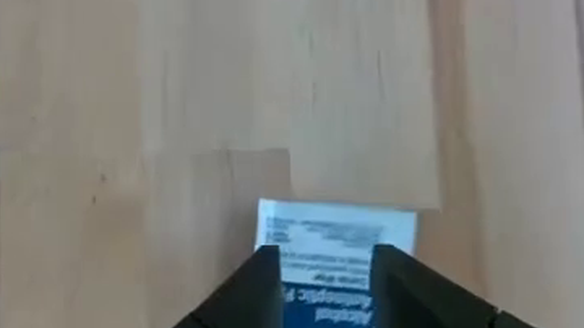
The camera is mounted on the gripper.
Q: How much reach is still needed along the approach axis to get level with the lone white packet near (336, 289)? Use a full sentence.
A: The along-axis distance from the fingertips to the lone white packet near (336, 289) works out to 3.6 centimetres.
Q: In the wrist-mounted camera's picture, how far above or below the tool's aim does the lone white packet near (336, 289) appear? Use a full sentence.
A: Looking through the wrist camera, the vertical separation between the gripper's forward line and the lone white packet near (336, 289) is 2.6 centimetres down.
